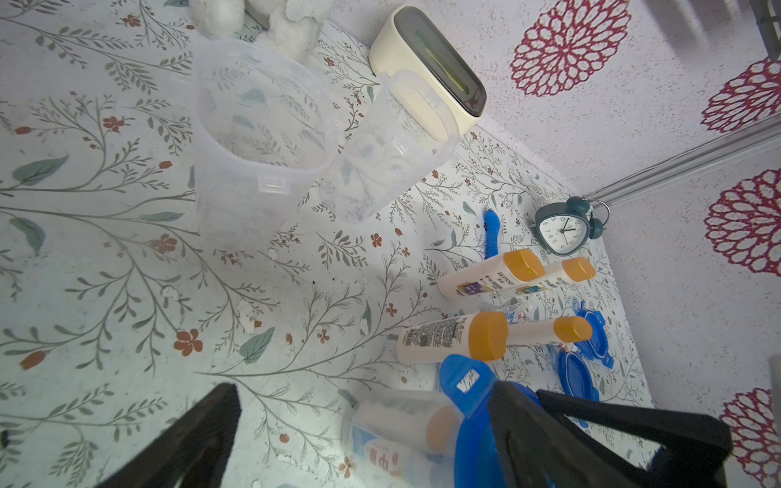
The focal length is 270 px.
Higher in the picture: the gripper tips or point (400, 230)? Point (400, 230) is higher in the picture.
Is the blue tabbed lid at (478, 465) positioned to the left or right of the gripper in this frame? That's right.
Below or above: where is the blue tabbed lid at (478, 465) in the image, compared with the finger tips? The blue tabbed lid at (478, 465) appears below the finger tips in the image.
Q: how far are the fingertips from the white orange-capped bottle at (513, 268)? Approximately 0.246m.
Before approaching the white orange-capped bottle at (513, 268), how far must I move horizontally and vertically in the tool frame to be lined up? Move the gripper 0.151m right and 0.066m down.
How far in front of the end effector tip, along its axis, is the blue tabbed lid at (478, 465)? 0.008m from the fingertips.
